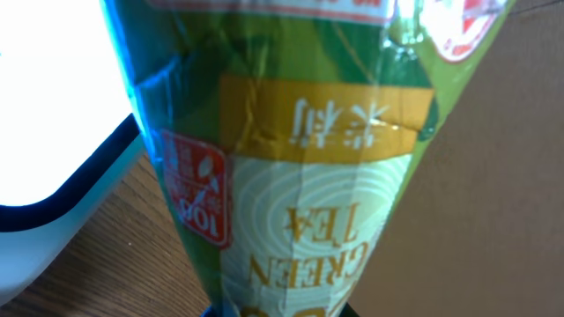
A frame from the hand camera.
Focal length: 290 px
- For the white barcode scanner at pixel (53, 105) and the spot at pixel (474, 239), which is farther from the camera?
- The spot at pixel (474, 239)
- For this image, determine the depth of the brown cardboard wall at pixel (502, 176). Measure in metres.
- Around 0.235 m
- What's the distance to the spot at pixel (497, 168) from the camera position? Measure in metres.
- Around 0.230 m
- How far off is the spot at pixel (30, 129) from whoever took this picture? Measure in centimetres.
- Around 7.7 cm
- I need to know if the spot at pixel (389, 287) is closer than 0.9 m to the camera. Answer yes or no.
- Yes
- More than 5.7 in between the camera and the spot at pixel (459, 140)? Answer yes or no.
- Yes
